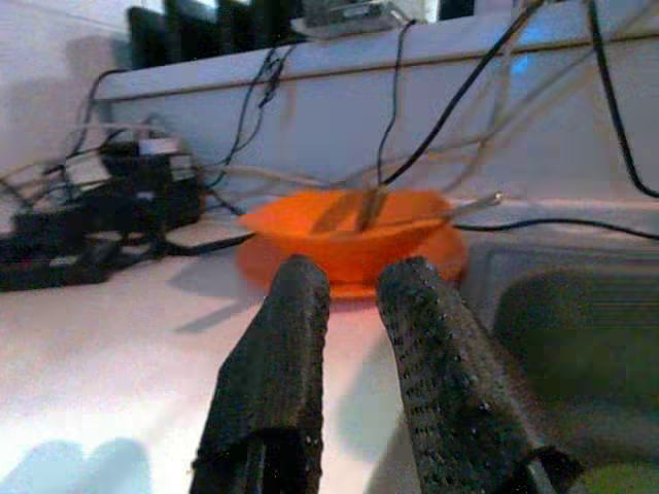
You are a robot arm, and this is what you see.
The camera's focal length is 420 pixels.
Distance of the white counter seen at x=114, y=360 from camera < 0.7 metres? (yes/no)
Yes.

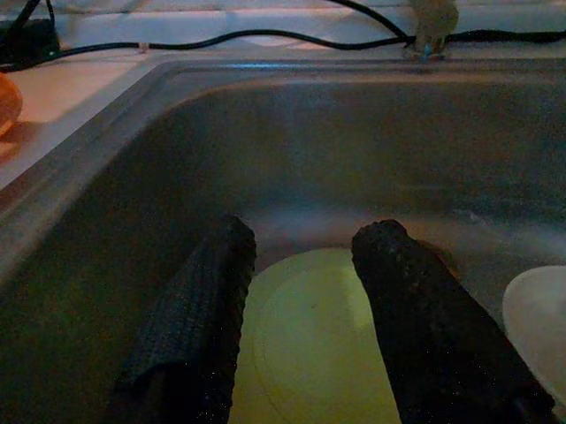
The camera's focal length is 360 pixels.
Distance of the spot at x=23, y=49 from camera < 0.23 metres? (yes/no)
No.

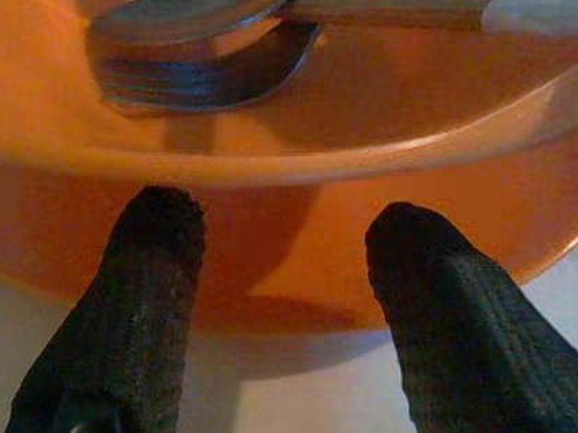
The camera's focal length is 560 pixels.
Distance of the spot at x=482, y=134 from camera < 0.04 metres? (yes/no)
No.

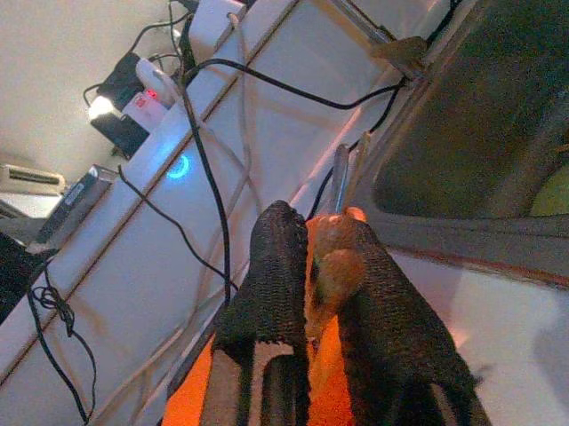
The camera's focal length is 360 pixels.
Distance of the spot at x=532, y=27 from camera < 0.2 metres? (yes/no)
No.

